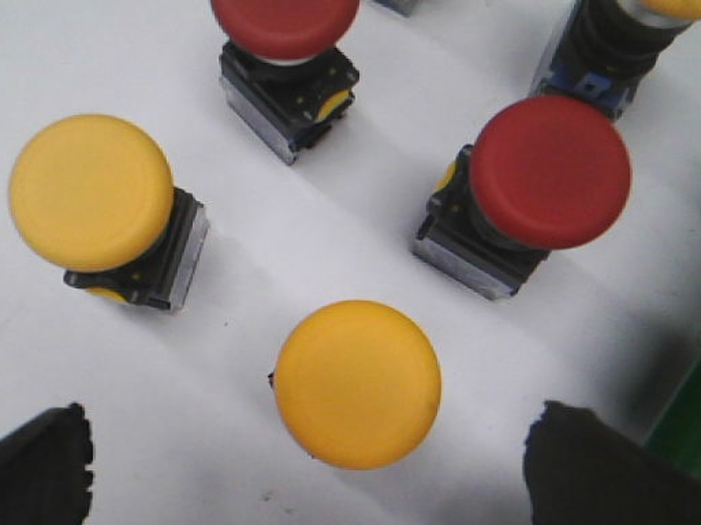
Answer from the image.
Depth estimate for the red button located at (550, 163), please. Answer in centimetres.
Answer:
16.2
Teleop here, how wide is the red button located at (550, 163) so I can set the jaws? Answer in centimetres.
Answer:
3.8
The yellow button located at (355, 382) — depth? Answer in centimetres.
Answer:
15.2
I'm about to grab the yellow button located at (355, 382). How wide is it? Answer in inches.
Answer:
1.5
